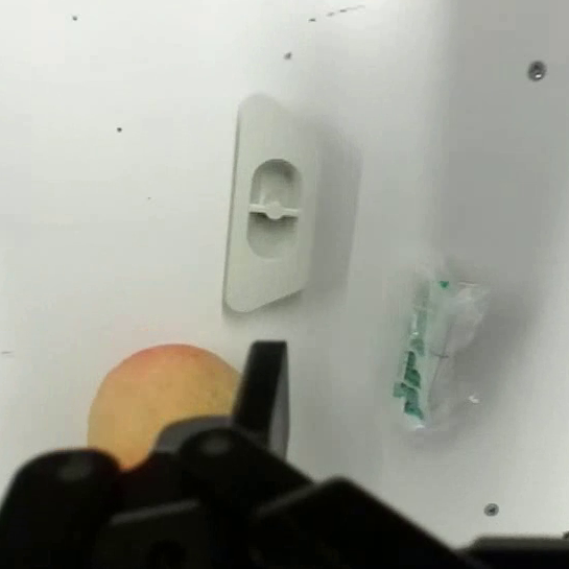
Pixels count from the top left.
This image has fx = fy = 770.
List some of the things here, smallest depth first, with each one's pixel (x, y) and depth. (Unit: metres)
1. orange peach: [155, 388]; 0.303 m
2. white plastic handle: [275, 184]; 0.328 m
3. clear plastic wrapper: [445, 312]; 0.367 m

